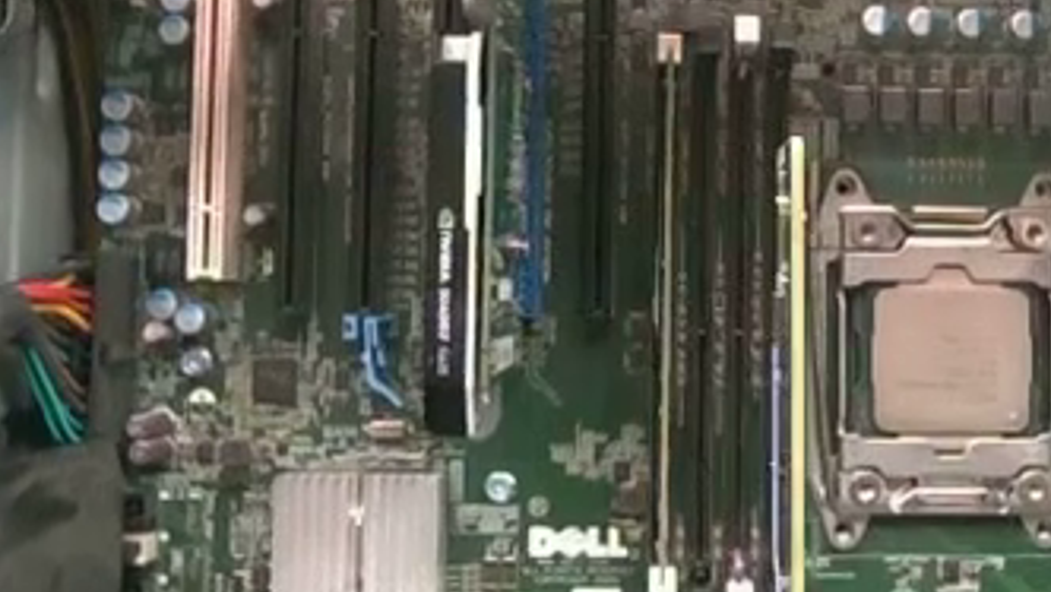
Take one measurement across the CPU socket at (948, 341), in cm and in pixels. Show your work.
True size ≈ 8.3 cm
Edge pixels: (948, 210), (948, 517)
Size in pixels = 517 − 210 = 307 px
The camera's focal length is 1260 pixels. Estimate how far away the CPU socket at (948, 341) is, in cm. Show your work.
Distance = focal length × true size ÷ size in pixels = 1260 × 8.3 ÷ 307 = 34.1 cm
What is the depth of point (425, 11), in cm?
34.5
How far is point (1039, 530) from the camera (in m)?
0.345
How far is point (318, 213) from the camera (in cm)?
34.0
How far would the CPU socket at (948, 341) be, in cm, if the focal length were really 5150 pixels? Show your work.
Distance = focal length × true size ÷ size in pixels = 5150 × 8.3 ÷ 307 = 139.2 cm
